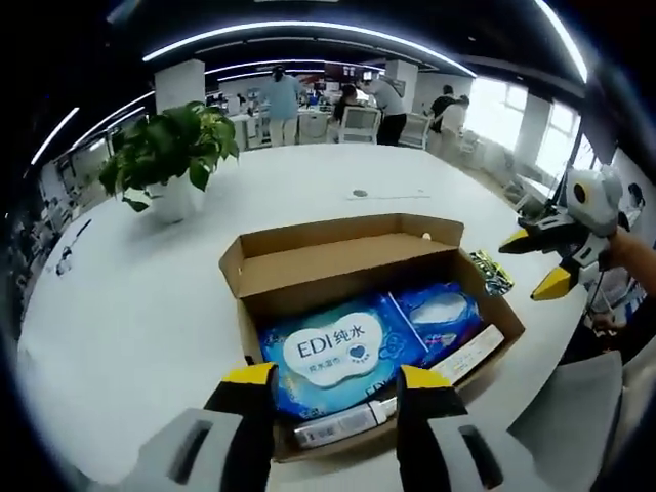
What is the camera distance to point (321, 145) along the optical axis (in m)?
0.918

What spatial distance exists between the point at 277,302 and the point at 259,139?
3027 millimetres

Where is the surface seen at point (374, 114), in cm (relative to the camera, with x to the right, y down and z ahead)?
(42.4, -179.2, 203.9)

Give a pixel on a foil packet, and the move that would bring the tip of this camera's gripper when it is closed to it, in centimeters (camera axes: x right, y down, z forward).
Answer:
[493,272], offset (33.2, -4.1, 24.9)

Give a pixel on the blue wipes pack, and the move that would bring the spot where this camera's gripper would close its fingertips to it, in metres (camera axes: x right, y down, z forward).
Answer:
(364, 343), offset (0.030, 0.031, 0.096)

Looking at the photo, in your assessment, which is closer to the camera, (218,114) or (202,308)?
(202,308)

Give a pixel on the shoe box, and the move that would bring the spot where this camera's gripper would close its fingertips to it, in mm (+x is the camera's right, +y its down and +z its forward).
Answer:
(338, 256), offset (3, -65, 166)

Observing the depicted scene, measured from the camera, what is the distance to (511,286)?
13.70 inches

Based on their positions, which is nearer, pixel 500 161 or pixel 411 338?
pixel 411 338

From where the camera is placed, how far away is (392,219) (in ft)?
1.305

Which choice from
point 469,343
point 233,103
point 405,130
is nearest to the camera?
point 469,343

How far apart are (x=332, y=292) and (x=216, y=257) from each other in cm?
25.0

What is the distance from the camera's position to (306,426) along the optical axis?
16.4 cm

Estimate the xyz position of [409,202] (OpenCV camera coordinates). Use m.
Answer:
(0.194, -0.177, 0.548)

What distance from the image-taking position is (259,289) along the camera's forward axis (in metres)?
0.204

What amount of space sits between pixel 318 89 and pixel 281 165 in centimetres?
505.1

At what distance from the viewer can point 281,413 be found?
164 millimetres

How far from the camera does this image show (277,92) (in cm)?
181.2

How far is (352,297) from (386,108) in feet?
8.416

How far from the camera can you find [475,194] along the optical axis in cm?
68.7
